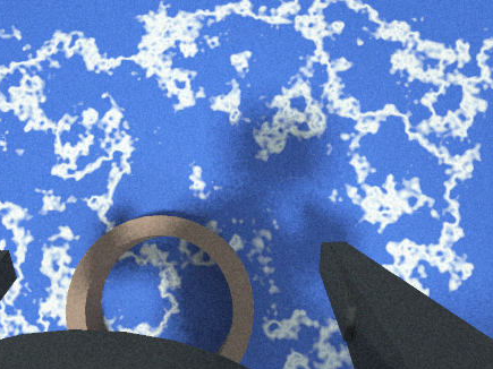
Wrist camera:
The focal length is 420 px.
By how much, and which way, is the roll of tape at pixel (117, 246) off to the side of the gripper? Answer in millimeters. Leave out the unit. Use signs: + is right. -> -37
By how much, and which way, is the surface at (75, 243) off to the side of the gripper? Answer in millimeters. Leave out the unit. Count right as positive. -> -68
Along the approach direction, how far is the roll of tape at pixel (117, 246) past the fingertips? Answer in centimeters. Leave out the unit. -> 8.1
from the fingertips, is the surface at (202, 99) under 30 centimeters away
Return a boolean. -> True
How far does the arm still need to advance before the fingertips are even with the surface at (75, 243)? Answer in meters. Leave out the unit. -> 0.104
